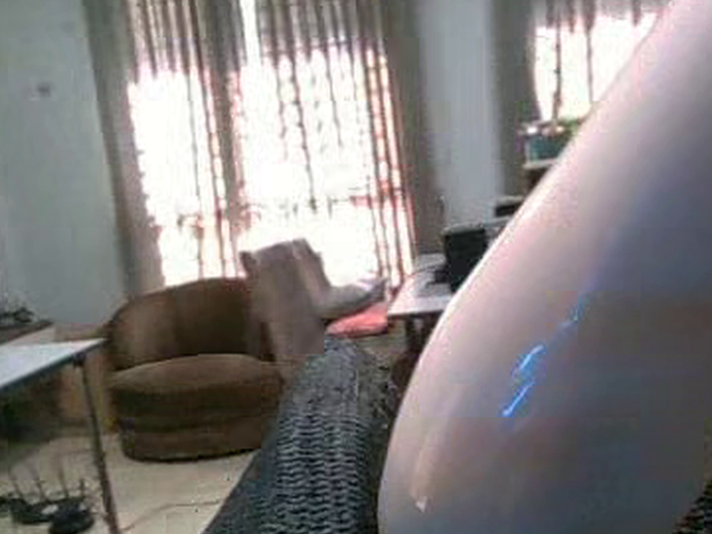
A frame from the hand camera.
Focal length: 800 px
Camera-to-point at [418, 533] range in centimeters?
5.9 centimetres
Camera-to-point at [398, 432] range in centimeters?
6.4 centimetres
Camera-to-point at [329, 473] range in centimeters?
6.8 centimetres
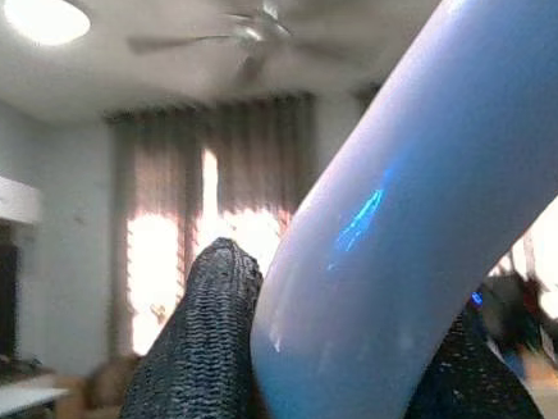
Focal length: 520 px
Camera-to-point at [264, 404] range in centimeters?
6.3 centimetres
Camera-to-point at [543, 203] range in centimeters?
6.6 centimetres
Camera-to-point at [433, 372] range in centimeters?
6.3 centimetres
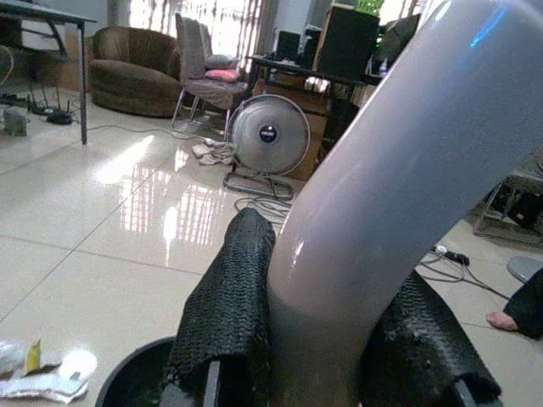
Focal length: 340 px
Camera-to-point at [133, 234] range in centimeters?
117.9 centimetres
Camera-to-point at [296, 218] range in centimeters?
6.2 centimetres
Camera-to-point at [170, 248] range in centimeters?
115.5 centimetres
